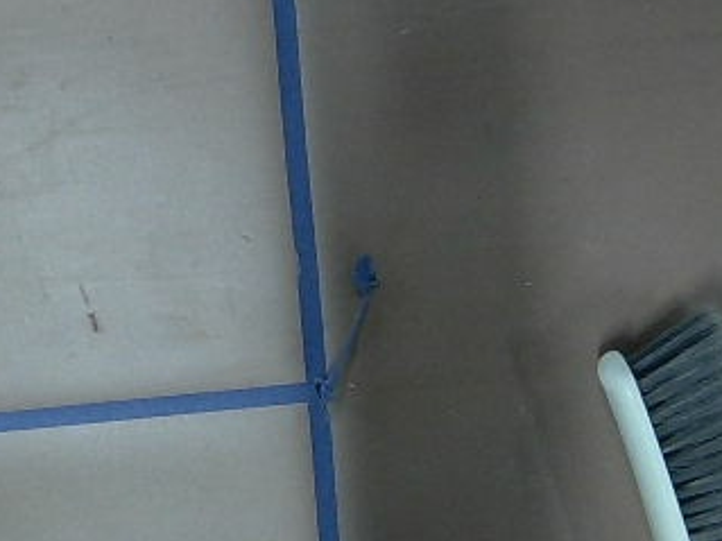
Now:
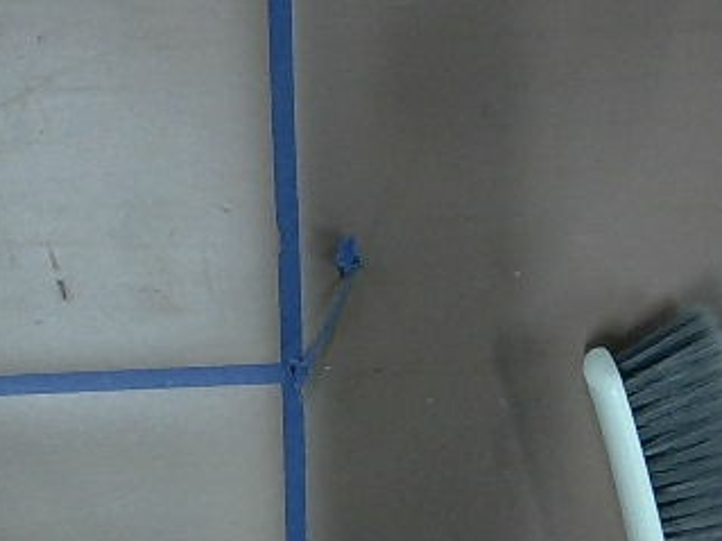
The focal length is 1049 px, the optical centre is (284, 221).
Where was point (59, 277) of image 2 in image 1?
[90, 310]
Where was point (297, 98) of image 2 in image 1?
[308, 127]
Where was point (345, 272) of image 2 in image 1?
[363, 291]
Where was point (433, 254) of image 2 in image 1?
[446, 269]
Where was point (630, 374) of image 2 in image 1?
[642, 374]
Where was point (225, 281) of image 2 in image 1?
[248, 306]
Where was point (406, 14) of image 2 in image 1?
[407, 42]
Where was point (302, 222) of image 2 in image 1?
[319, 246]
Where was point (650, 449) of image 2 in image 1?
[668, 446]
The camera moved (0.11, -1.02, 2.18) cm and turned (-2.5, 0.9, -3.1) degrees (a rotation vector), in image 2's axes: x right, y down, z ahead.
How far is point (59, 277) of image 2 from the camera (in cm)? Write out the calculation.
Match in image 1: (90, 310)
Lens distortion: small
Without the rotation = (90, 310) rotated by (2.5, -0.9, 3.1) degrees = (70, 253)
Disparity in y = 253 - 277 = -24 px
Pixels from centre = 253 - 221 = 32 px
Depth = (focal length * move down - pixels from centre * move ahead) / disparity = (1049 * (-1.02) - 32 * 2.18) / (-24) = (-1069.98 - 69.76) / (-24) = -1139.74 / (-24) = 47.5 cm
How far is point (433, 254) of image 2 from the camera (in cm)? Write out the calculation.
Match in image 1: (446, 269)
Lens distortion: small
Without the rotation = (446, 269) rotated by (2.5, -0.9, 3.1) degrees = (427, 231)
Disparity in y = 231 - 254 = -23 px
Pixels from centre = 231 - 221 = 10 px
Depth = (focal length * move down - pixels from centre * move ahead) / disparity = (1049 * (-1.02) - 10 * 2.18) / (-23) = (-1069.98 - 21.8) / (-23) = -1091.78 / (-23) = 47.5 cm
